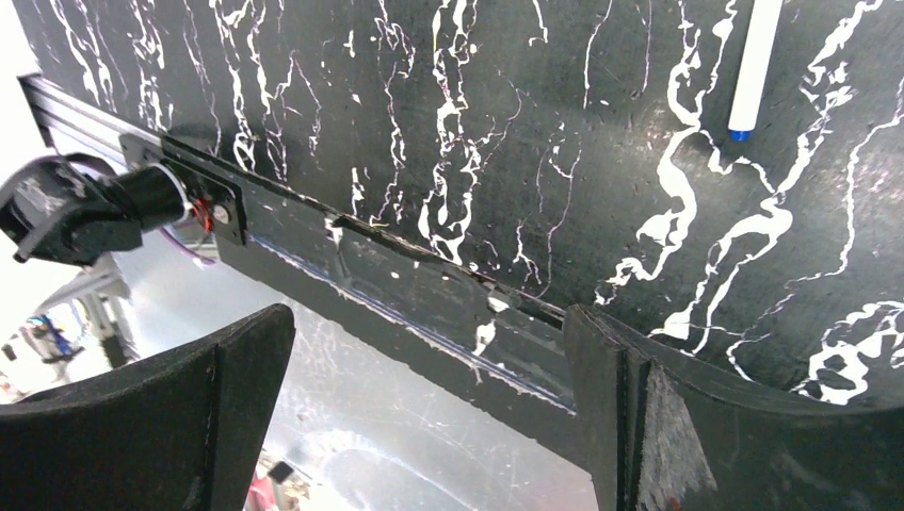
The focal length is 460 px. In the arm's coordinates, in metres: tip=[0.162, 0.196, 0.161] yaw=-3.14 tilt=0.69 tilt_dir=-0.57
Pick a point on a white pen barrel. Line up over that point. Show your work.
White pen barrel: at (755, 61)
Spot straight below the gripper: (585, 180)
Offset right in the image ≈ 0.064 m
Offset up in the image ≈ 0.068 m
Image right, in the arm's axes = (cos(yaw), sin(yaw)) = (cos(-3.14), sin(-3.14)) = (-1.000, -0.002)
Image up, in the arm's axes = (-sin(yaw), cos(yaw)) = (0.002, -1.000)
Move = offset right × image right + offset up × image up = 0.064 × (-1.000, -0.002) + 0.068 × (0.002, -1.000) = (-0.064, -0.068) m
New position = tip + move = (0.162, 0.196) + (-0.064, -0.068) = (0.098, 0.128) m
Length of the move = √((-0.064)² + (-0.068)²) = 0.093 m
Lined up before moving (within 0.02 m)? 0.093 ≥ 0.02, so no
